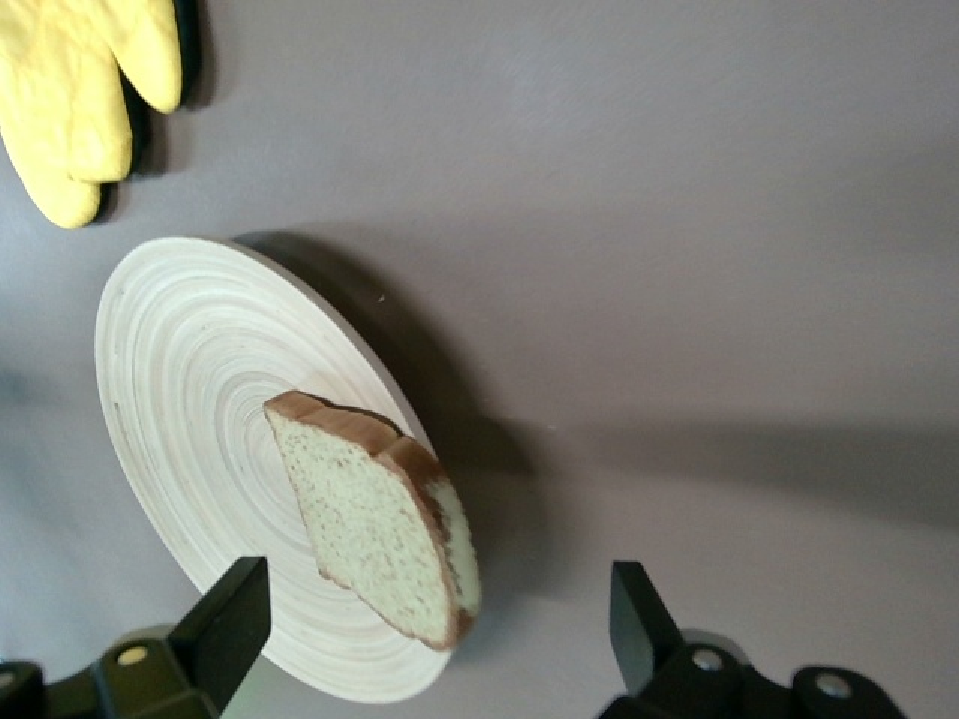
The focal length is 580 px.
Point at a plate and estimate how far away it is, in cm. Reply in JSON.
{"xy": [207, 330], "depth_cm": 33.3}
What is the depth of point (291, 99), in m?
0.27
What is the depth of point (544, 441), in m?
0.26
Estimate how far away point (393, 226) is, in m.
0.27
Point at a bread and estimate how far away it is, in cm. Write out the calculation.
Position in the image: (381, 510)
Edges: (345, 407), (425, 642)
Size in pixels = √((425 - 345)² + (642 - 407)²) = 248 px
Physical size ≈ 11.5 cm
Depth = focal length × physical size / size in pixels = 580 × 11.5 / 248 = 26.9 cm
